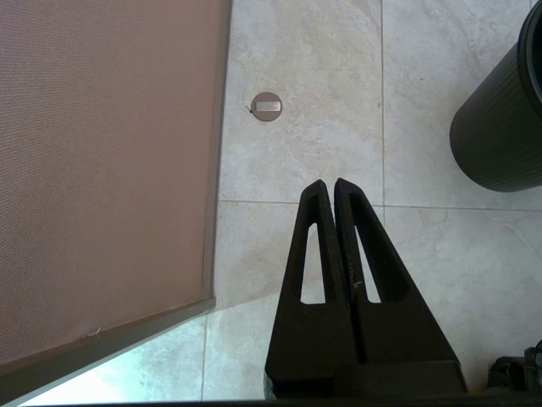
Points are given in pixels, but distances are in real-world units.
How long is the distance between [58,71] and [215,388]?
0.55 m

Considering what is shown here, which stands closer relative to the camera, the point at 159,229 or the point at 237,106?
the point at 159,229

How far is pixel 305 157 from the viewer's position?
70.2 centimetres

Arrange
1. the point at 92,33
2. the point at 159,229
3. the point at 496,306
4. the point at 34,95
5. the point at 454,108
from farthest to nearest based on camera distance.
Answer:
the point at 454,108 → the point at 496,306 → the point at 159,229 → the point at 92,33 → the point at 34,95

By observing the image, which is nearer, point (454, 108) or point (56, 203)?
point (56, 203)

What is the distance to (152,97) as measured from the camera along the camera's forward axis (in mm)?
410

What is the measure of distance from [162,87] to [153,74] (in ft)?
0.08

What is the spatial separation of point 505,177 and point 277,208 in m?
0.40

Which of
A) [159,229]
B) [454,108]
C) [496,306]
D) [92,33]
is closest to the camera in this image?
[92,33]

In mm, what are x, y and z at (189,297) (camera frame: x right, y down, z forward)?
(-119, 137, 544)

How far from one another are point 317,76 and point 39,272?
620 mm

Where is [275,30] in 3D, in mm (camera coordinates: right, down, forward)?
(10, -359, 759)

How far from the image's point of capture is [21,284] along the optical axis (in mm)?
247

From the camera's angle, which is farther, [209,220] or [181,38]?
[209,220]

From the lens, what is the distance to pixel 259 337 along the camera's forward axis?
64.0cm

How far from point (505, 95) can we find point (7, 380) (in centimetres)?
57.3

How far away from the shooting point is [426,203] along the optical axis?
2.203 feet

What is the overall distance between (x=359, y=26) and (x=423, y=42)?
0.14m

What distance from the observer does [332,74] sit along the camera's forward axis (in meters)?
0.74

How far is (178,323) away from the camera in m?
0.49

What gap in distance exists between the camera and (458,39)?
29.13 inches

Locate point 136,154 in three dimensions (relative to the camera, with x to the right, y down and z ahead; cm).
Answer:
(-13.3, -4.9, 37.7)

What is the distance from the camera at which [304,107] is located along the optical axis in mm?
723
